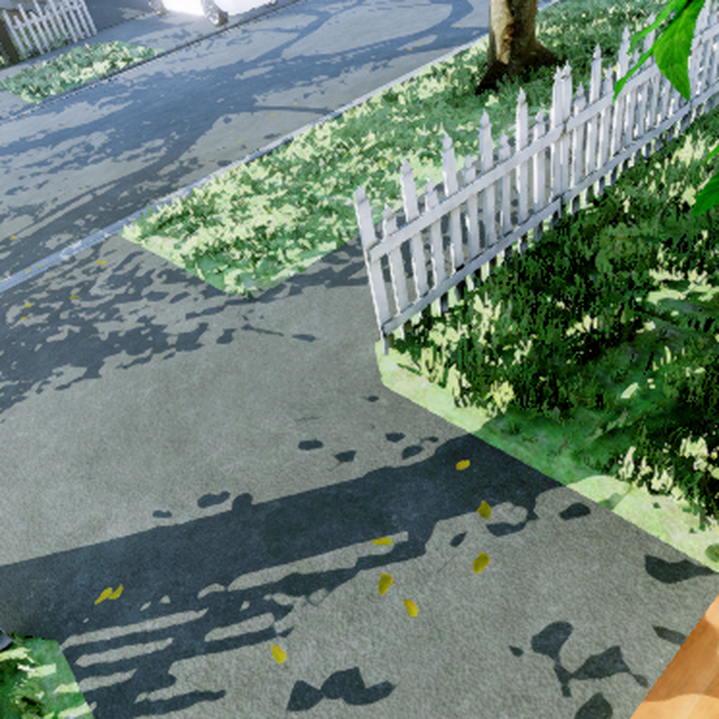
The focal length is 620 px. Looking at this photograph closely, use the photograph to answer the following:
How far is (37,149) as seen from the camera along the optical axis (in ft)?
32.3

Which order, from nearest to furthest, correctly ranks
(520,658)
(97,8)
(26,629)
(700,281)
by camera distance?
1. (520,658)
2. (26,629)
3. (700,281)
4. (97,8)

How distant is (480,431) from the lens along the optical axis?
355 centimetres

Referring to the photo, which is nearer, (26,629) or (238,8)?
(26,629)

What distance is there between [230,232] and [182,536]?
3.52 metres

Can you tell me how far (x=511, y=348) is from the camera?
4052 mm

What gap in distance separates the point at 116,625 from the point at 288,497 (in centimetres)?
107

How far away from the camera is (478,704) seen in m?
2.42

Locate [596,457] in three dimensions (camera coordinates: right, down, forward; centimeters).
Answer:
(123, 51, 324)

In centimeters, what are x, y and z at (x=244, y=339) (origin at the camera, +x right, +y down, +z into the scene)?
(-88, -15, 473)

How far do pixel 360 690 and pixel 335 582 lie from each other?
0.53 m

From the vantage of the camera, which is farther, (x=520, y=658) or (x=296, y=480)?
(x=296, y=480)

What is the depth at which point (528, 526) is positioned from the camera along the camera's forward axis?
299 cm

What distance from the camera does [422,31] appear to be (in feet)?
35.4

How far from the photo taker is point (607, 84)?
15.7 feet

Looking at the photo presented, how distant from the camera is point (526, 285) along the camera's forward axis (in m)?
4.47

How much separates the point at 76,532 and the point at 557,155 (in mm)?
4208

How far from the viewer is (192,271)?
18.9ft

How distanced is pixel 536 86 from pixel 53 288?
19.8ft

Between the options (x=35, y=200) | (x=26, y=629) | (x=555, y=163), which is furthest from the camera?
(x=35, y=200)

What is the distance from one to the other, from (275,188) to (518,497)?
491 cm

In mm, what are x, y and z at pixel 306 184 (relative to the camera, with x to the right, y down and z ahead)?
(-587, -1907, 6791)

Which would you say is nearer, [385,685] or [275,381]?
[385,685]
